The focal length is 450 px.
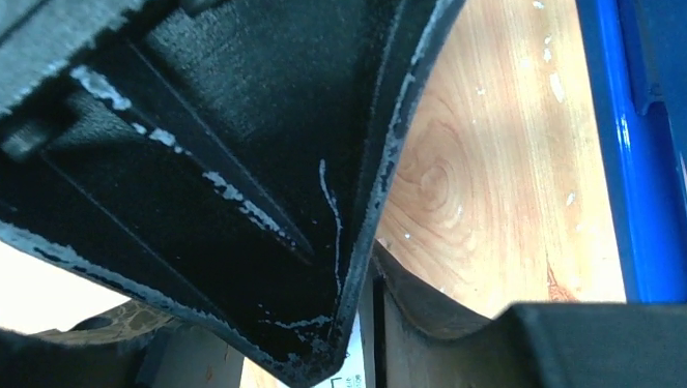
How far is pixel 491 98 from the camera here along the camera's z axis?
0.14 metres

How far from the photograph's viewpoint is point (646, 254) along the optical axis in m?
0.15

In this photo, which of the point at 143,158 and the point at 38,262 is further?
the point at 38,262

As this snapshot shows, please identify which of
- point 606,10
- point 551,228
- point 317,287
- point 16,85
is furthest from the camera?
point 551,228

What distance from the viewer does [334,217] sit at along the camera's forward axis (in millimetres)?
72

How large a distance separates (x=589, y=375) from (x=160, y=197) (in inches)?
2.15

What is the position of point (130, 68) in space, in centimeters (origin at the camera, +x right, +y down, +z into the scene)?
(-2.5, -1.5, 5.1)

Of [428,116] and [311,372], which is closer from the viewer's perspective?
[311,372]

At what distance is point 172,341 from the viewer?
0.228 feet

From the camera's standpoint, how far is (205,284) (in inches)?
2.86

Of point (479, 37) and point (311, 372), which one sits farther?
point (479, 37)

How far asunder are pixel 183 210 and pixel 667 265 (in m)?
0.16

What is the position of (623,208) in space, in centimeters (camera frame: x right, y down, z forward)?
(9.2, 0.5, 15.0)

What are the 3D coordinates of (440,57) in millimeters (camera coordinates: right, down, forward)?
(31, -43, 141)

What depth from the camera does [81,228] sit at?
5.9 centimetres

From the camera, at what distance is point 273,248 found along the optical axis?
0.234 ft

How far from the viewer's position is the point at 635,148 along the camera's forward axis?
0.465 feet

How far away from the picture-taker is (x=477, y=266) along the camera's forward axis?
0.515 feet

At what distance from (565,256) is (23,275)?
189 millimetres

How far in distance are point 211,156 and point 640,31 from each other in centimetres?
12.9

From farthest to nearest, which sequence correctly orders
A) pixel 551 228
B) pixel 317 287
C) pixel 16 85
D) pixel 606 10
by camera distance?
pixel 551 228 > pixel 606 10 > pixel 317 287 > pixel 16 85

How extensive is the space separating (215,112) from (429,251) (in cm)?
11.1

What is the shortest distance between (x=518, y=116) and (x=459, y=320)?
0.09 m
